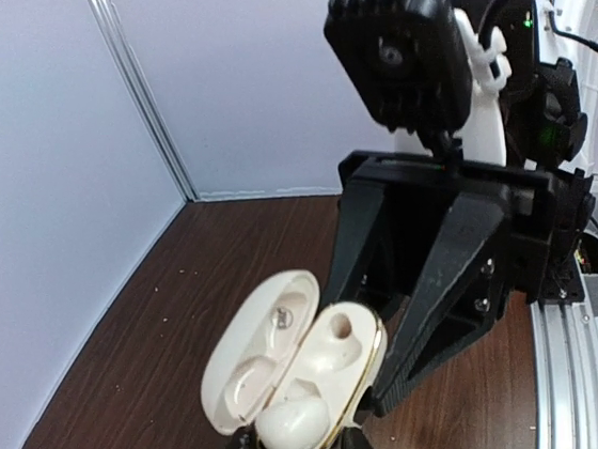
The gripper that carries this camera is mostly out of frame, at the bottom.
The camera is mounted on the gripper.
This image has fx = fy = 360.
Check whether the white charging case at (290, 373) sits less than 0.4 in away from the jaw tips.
No
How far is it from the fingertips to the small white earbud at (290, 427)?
roughly 0.018 m
